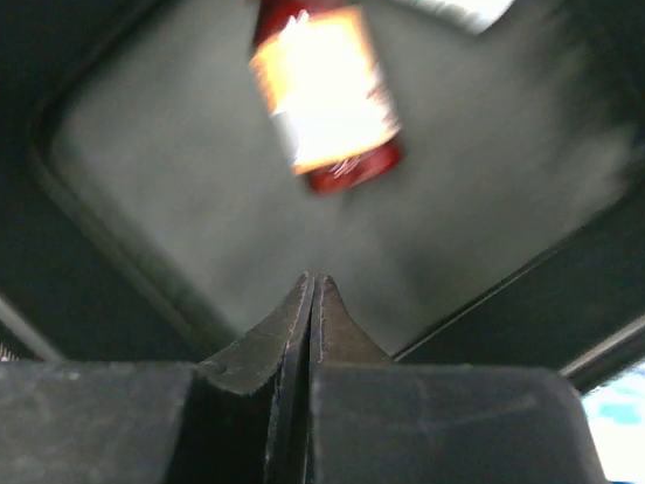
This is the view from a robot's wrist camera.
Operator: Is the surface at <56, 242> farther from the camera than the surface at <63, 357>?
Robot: yes
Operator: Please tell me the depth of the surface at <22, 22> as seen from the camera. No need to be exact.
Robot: 16 centimeters
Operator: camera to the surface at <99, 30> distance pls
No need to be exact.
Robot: 20 centimeters
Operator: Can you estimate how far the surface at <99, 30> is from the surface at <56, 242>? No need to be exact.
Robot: 10 centimeters
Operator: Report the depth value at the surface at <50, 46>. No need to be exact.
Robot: 18 centimeters
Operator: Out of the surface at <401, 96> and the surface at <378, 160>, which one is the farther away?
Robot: the surface at <401, 96>
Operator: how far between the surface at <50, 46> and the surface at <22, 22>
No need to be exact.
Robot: 2 centimeters
